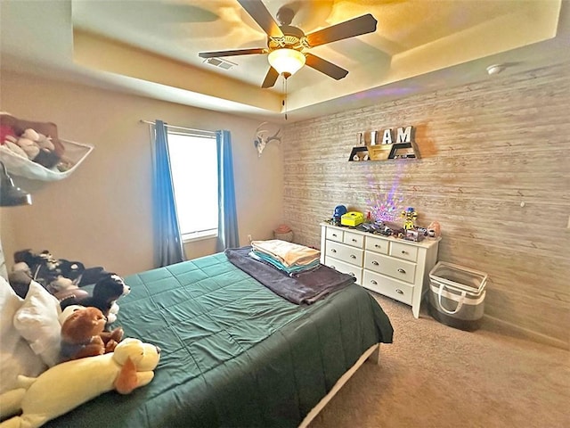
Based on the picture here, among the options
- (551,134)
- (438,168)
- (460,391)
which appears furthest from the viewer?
(438,168)

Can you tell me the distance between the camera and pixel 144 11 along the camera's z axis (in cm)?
165

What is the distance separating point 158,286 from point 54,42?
1.82 metres

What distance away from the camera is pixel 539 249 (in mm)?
2033

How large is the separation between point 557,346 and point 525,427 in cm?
109

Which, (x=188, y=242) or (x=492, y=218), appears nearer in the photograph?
(x=492, y=218)

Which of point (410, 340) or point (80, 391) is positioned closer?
point (80, 391)

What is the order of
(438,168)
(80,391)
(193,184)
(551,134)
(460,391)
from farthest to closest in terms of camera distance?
1. (193,184)
2. (438,168)
3. (551,134)
4. (460,391)
5. (80,391)

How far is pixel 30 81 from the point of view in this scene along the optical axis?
2100 millimetres

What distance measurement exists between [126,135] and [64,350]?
8.00 ft

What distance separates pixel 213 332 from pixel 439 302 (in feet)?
6.97

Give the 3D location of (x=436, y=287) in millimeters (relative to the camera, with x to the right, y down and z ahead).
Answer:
(1467, 710, 2287)

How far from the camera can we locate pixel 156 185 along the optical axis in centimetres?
289

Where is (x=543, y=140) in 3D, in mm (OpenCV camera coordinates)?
(2126, -604, 1945)

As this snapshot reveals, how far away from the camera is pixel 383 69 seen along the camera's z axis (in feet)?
7.66

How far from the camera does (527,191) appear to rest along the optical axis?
204cm

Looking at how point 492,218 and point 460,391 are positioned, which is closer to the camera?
point 460,391

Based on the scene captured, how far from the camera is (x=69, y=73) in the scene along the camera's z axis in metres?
2.06

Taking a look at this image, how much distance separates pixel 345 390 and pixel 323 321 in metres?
0.60

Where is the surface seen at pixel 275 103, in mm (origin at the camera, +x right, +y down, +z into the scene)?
(-130, -1531, 3295)

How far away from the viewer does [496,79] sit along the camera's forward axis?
2.12m

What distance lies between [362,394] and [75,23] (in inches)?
132

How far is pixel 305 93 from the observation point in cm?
307
